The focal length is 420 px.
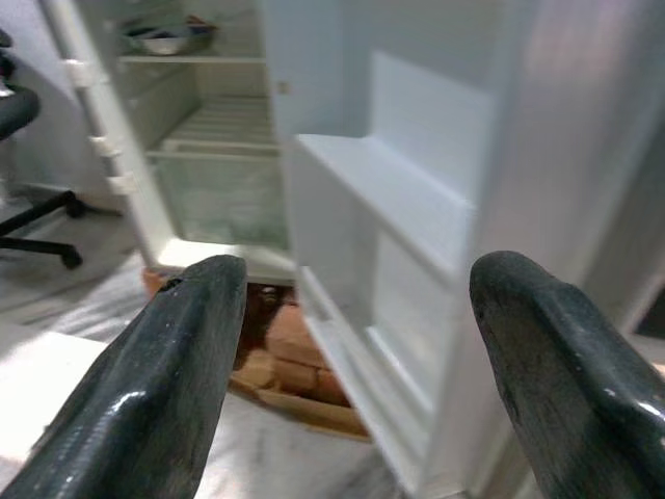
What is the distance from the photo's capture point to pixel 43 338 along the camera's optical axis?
1.060 metres

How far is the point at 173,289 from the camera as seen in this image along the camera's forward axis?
0.076 metres

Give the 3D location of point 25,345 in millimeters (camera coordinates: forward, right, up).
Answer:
(1042, -762, -251)

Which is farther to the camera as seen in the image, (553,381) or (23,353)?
(23,353)

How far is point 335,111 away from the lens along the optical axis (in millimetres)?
491

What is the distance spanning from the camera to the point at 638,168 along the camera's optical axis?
21.2cm

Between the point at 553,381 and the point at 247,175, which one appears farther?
the point at 247,175

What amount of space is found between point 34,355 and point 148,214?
0.504 meters

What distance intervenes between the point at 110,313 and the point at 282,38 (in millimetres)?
950

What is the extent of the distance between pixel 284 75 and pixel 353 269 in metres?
0.291

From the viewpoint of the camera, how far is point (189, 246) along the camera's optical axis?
94.1cm

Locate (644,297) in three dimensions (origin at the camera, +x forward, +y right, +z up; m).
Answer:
(0.250, 0.190, -0.032)

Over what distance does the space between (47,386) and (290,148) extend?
85.4cm

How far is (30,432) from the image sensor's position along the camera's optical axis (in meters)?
0.865

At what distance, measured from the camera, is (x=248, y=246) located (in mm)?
935

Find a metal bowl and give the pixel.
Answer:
(167, 35)

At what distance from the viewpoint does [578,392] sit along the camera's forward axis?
0.061 meters

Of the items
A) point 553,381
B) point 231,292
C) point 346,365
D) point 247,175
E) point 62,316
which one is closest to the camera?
point 553,381
